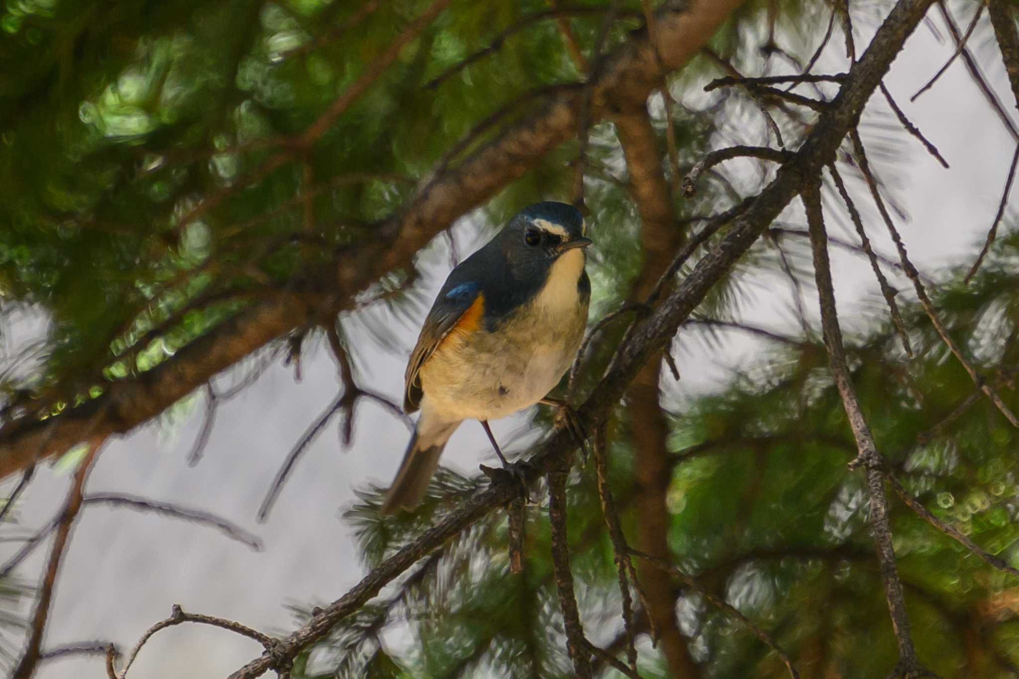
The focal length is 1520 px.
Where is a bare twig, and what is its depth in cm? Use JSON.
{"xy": [618, 545], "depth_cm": 49.5}
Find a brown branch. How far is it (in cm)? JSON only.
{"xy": [55, 563], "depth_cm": 64.3}
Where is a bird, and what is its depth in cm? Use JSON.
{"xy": [494, 338], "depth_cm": 62.5}
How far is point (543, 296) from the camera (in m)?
0.62
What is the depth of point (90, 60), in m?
0.65
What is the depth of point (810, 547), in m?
0.67
